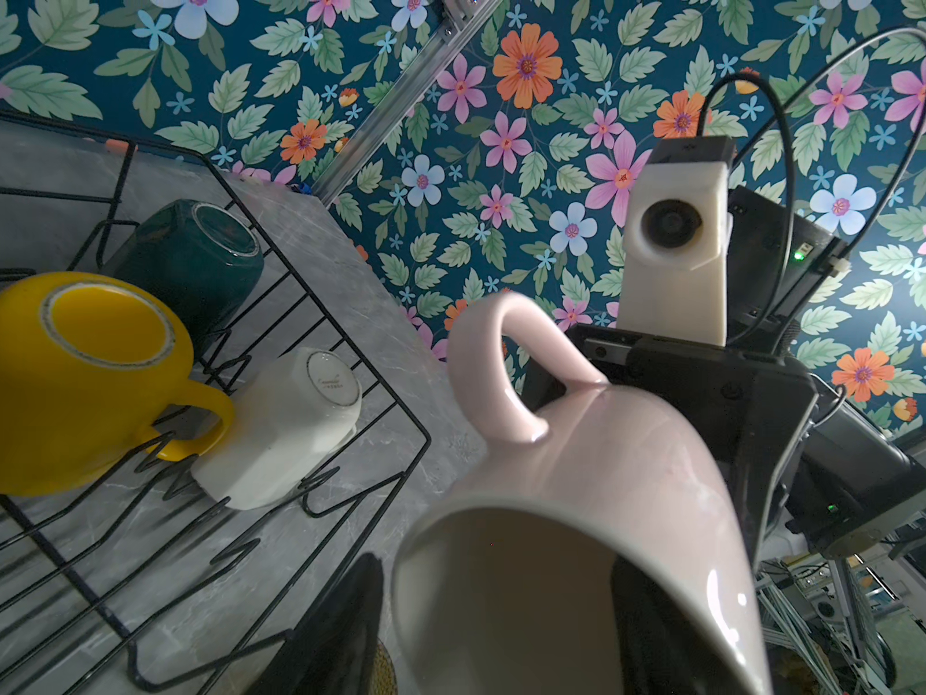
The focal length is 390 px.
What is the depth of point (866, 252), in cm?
63.3
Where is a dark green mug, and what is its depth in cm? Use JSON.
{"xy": [190, 259], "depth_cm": 26.4}
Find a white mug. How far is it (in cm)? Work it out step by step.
Position in the image: (286, 427)
Opposite edges: (241, 389), (314, 469)
Apparent size = sqrt((314 - 241)**2 + (469 - 389)**2) = 108 px
Actual size ~ 7.6 cm
Distance = focal length * actual size / apparent size = 390 * 7.6 / 108 = 27.4 cm
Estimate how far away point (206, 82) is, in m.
0.467
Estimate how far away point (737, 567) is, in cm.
7.9
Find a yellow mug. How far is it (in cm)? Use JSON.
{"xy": [75, 373], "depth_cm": 18.5}
